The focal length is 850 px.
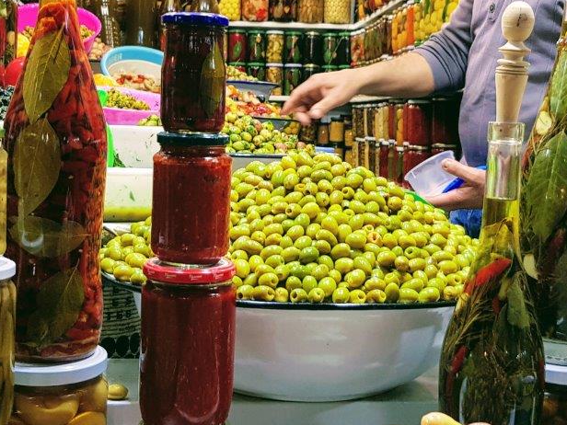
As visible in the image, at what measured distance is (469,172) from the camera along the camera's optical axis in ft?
4.82

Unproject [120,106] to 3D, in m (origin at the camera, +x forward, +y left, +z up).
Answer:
(2.27, 0.44, 0.28)

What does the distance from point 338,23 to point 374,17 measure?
3.98 feet

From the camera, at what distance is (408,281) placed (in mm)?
969

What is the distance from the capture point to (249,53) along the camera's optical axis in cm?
706

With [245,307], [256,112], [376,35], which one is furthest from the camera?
[376,35]

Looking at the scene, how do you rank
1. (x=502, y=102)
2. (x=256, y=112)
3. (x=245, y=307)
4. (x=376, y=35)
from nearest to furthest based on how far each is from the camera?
(x=502, y=102) → (x=245, y=307) → (x=256, y=112) → (x=376, y=35)

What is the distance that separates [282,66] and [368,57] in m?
1.18

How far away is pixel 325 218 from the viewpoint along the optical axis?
1026mm

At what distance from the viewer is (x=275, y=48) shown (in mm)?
7040

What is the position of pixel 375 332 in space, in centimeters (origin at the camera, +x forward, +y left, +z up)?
(91, -10, -13)

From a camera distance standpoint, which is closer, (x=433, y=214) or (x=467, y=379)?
(x=467, y=379)

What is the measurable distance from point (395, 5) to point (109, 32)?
2245mm

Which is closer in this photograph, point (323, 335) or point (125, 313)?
point (323, 335)

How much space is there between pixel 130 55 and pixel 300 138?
14.7 ft

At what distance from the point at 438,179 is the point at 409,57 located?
4.11ft

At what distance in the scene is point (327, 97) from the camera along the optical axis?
1598 mm

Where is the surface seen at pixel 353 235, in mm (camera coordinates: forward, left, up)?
(1012, -83, -26)

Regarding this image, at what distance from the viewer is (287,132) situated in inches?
138

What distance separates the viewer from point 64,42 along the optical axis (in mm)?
773

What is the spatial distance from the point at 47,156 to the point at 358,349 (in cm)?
38

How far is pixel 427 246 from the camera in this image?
41.3 inches

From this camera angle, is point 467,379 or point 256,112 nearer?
point 467,379
